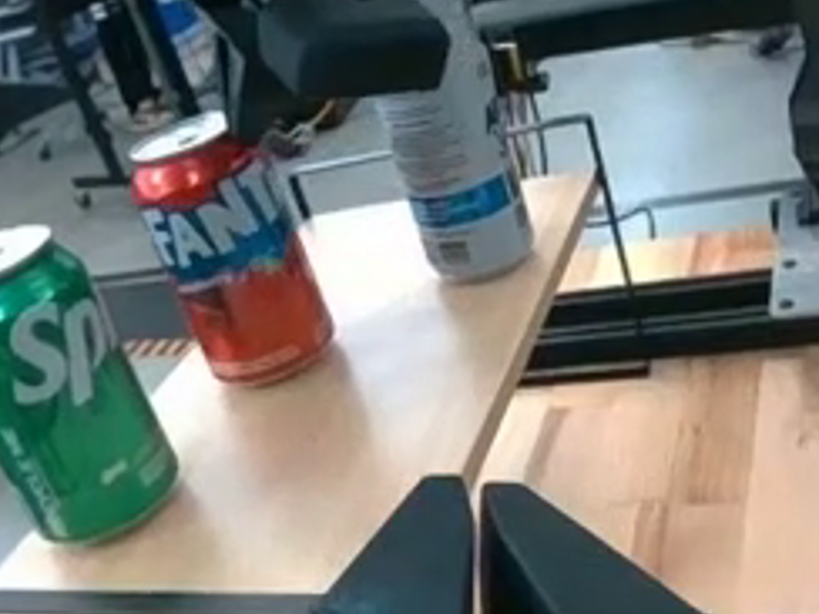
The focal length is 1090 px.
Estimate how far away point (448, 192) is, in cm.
53.4
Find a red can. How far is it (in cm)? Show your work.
Position in the image: (233, 253)
Edge pixels: (180, 126), (285, 377)
Size in pixels = sqrt((285 - 180)^2 + (377 - 126)^2) = 272 px
Real size: about 12.8 cm
Depth = focal length * real size / size in pixels = 1090 * 12.8 / 272 = 51.3 cm
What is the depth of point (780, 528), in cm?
54.4
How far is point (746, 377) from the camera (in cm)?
66.6
